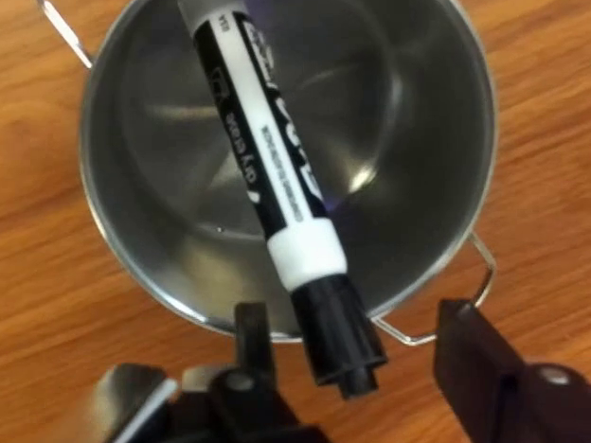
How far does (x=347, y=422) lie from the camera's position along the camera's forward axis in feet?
0.860

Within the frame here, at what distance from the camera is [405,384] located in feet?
0.859

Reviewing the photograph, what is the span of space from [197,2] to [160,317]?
0.107 m

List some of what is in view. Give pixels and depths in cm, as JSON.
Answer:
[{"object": "silver pot", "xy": [441, 94], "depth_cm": 18.8}, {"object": "black marker", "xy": [262, 128], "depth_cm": 17.2}]

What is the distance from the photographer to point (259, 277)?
212 mm

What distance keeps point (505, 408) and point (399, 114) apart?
118mm

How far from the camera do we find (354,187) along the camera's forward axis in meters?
0.232

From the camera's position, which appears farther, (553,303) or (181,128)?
(553,303)

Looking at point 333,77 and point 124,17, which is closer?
point 124,17

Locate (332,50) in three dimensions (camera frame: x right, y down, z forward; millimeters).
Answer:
(11, -52, 217)

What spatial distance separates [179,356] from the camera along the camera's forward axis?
0.793 ft

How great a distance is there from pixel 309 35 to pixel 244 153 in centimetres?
6.0

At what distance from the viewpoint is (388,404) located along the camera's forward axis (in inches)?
10.36

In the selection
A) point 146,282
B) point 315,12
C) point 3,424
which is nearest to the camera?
point 146,282

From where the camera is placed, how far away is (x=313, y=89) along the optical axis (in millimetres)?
221

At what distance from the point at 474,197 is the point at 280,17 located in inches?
3.33

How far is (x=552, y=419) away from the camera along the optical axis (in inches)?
4.06

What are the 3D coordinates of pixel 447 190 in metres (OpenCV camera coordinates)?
(0.039, -0.008, 0.184)
